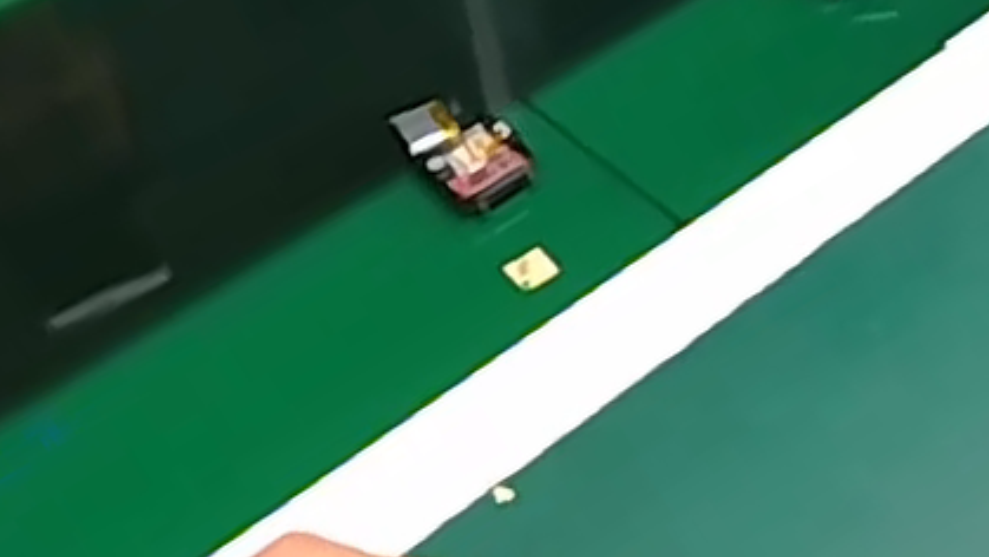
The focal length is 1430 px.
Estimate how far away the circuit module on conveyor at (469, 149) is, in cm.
55.4
